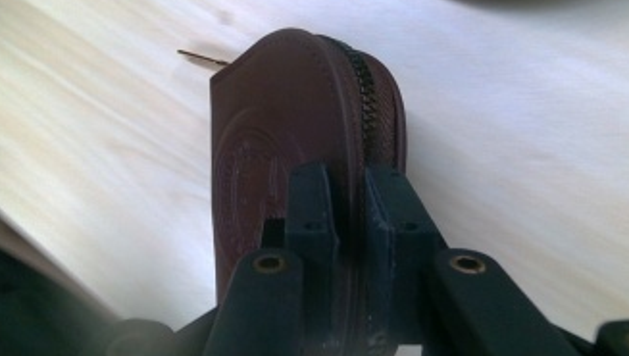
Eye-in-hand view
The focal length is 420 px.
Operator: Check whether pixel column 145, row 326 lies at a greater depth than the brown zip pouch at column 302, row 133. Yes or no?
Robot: no
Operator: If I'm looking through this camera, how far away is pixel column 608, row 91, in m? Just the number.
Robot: 0.140
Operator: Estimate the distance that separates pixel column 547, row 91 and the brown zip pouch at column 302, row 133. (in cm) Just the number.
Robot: 8.8
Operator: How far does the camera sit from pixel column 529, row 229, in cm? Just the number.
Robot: 15.0
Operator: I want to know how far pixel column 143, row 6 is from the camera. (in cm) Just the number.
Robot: 18.8
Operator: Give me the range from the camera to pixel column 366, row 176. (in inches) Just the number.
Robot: 4.0
